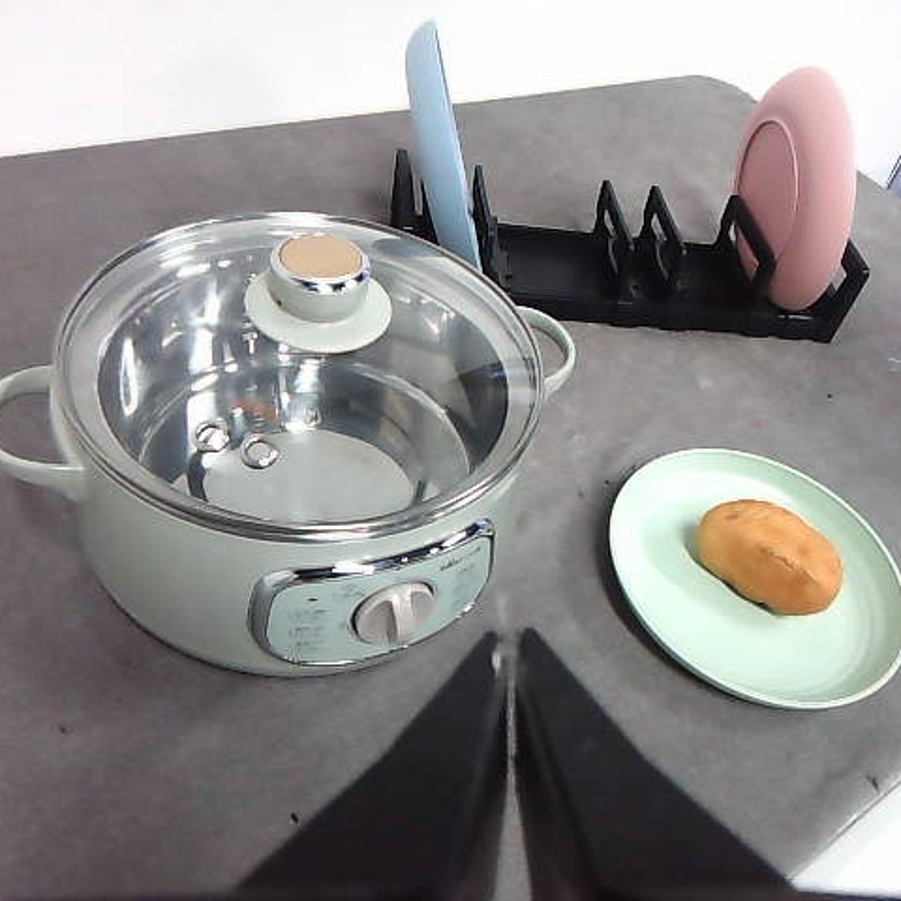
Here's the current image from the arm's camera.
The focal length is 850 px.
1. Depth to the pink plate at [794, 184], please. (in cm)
67.7 cm
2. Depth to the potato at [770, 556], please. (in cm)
53.3 cm
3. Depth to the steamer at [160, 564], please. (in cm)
38.8 cm
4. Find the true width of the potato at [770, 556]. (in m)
0.063 m
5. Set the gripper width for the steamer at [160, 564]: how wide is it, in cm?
26.4 cm
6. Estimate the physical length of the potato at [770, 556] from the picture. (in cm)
9.5 cm
